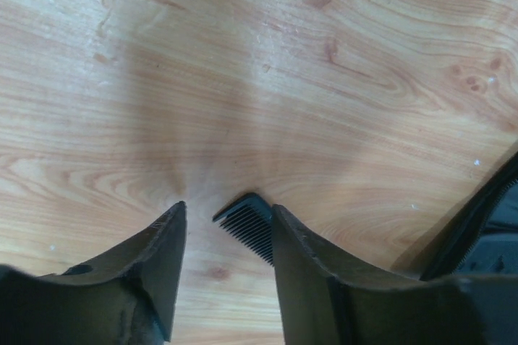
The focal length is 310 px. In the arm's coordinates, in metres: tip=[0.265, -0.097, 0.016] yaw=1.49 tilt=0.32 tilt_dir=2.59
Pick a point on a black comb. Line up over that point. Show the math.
Black comb: pixel (244, 216)
Going straight down, the gripper lands at: (225, 196)
Gap right in the picture ≈ 0.010 m
Gap up in the picture ≈ -0.014 m
Picture right, in the arm's axes = (cos(yaw), sin(yaw)) = (cos(1.49), sin(1.49)) = (0.081, 0.997)
Picture up, in the arm's axes = (-sin(yaw), cos(yaw)) = (-0.997, 0.081)
Move = gap right × picture right + gap up × picture up = 0.010 × (0.081, 0.997) + (-0.014) × (-0.997, 0.081) = (0.015, 0.009) m
Target = tip + move = (0.265, -0.097) + (0.015, 0.009) = (0.280, -0.088) m
Distance to move = √(0.015² + 0.009²) = 0.017 m
Lined up already (within 0.02 m)? 0.017 < 0.02, so yes
